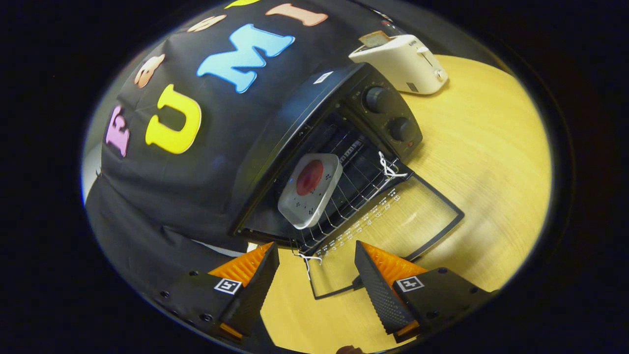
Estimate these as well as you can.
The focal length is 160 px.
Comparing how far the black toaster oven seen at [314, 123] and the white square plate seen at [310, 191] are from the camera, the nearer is the black toaster oven.
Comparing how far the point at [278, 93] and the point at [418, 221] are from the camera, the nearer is the point at [418, 221].
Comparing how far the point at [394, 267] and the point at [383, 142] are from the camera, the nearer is the point at [394, 267].
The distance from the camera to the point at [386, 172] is 21.1 centimeters.
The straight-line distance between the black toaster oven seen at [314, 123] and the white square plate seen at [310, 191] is 17.5 centimeters.
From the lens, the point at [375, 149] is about 21.4 centimeters away.
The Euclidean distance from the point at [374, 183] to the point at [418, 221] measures 9.8 centimeters.
